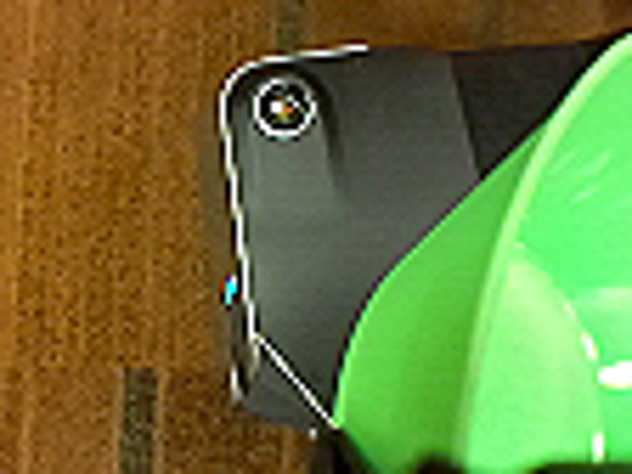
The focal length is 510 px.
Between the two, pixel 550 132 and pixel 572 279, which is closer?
pixel 550 132

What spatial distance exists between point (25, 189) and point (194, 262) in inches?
9.86

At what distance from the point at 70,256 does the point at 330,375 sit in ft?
1.416

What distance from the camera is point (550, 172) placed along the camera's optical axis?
0.164m

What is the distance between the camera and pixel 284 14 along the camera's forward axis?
76.2 centimetres

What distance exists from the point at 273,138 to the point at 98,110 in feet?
1.234

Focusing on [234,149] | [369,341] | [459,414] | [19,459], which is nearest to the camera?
[459,414]

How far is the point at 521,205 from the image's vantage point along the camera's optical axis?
0.106m

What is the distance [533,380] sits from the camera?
0.588ft

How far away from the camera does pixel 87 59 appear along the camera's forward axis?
69.2cm

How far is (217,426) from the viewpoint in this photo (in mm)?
694

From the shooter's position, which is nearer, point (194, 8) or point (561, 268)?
point (561, 268)

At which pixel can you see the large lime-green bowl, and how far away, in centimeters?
(584, 279), 18.6 centimeters

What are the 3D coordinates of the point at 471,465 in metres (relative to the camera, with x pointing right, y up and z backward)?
(0.048, -0.071, -0.166)

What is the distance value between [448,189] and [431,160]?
2.9 cm

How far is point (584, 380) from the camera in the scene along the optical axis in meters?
0.187

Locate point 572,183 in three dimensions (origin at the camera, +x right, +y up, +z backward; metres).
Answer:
(0.081, 0.017, -0.171)

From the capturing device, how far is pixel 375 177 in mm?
457
